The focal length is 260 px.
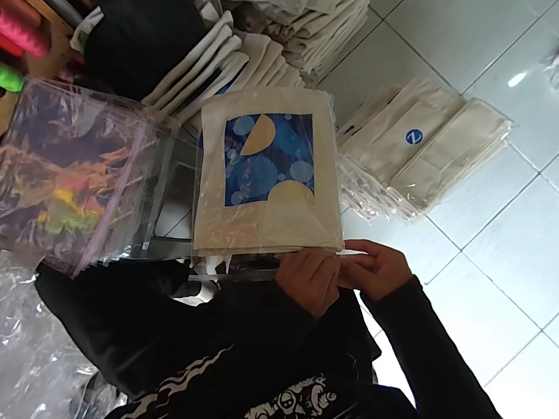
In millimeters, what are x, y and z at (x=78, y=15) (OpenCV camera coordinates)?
(-476, -455, 612)

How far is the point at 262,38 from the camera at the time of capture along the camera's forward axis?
641mm

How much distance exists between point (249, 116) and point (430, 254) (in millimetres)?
849

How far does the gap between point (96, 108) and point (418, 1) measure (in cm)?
119.2

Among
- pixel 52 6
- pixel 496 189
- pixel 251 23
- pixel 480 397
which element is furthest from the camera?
pixel 496 189

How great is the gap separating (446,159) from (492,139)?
94 mm

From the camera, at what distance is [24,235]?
0.46 m

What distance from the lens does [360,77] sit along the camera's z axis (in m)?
0.98

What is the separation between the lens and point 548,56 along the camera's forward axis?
39.57 inches

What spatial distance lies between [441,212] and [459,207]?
0.07 m

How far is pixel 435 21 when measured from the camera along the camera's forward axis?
1.03 metres

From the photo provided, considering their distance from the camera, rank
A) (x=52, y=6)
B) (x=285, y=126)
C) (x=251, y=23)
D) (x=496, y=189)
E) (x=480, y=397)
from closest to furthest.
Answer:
(x=480, y=397), (x=285, y=126), (x=52, y=6), (x=251, y=23), (x=496, y=189)

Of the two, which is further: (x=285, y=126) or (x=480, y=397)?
(x=285, y=126)

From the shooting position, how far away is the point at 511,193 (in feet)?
3.22

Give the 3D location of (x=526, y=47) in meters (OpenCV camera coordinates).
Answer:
(0.898, -0.589, 1.012)

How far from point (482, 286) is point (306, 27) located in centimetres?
106.1

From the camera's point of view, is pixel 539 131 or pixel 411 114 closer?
pixel 411 114

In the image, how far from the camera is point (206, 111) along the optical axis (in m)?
0.49

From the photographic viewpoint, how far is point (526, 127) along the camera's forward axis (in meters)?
1.07

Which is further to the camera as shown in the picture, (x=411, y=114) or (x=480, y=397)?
(x=411, y=114)

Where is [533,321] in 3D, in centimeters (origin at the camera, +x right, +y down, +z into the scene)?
(90.5, 40.0, 96.5)

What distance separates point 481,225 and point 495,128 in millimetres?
524

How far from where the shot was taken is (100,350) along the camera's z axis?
38.8cm
